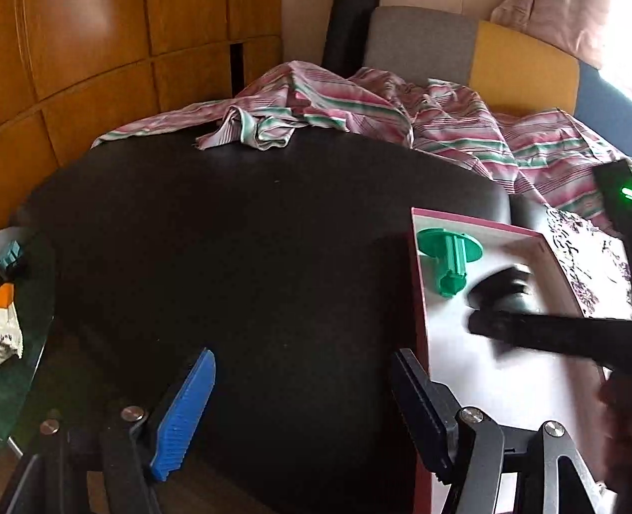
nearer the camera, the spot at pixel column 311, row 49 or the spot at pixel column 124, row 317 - The spot at pixel column 124, row 317.
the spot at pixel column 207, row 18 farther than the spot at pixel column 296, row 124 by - 0.217 m.
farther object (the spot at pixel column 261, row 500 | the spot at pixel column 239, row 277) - The spot at pixel column 239, row 277.
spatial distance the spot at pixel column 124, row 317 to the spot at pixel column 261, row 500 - 0.204 m.
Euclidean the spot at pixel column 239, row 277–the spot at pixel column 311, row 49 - 1.342 m.
